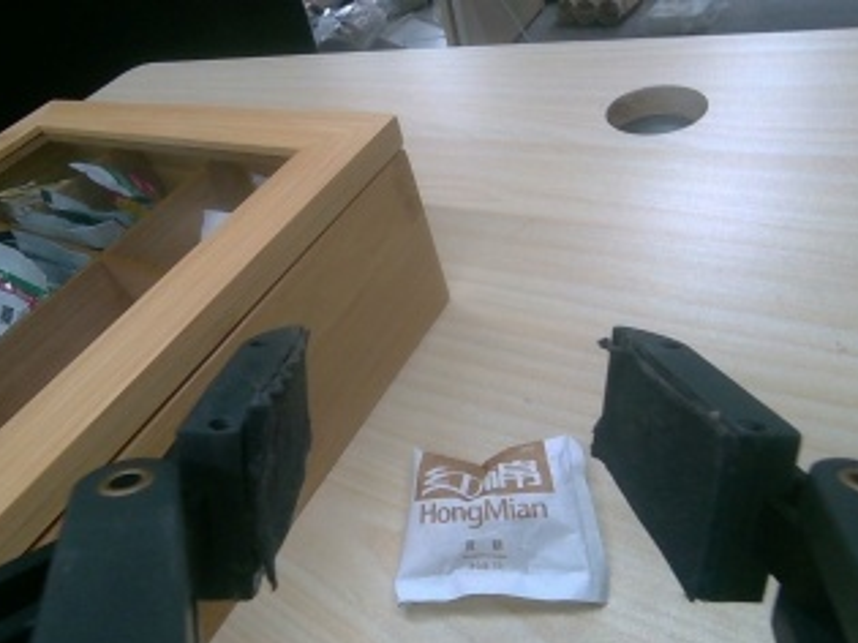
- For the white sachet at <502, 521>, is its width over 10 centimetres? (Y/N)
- N
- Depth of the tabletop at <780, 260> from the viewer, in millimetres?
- Its depth is about 222 millimetres.
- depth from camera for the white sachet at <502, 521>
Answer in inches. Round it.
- Around 7 inches.
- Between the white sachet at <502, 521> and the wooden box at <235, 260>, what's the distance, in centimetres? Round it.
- Looks like 10 centimetres.
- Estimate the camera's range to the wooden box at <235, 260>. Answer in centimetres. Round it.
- 16 centimetres from the camera.
